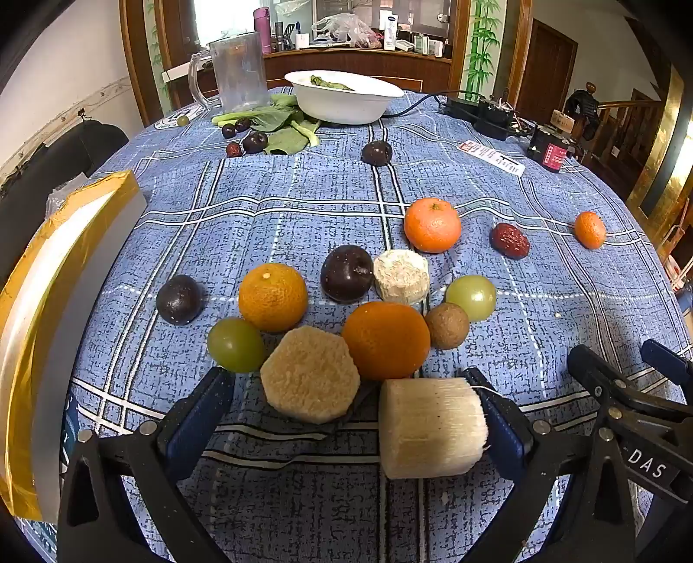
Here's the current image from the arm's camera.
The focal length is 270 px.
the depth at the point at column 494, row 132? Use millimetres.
298 mm.
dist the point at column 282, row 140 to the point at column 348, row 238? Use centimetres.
18.0 cm.
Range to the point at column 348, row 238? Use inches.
6.4 in.
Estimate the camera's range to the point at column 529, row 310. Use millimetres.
132 mm.
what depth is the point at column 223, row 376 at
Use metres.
0.098 m.
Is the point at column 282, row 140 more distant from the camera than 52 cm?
No.
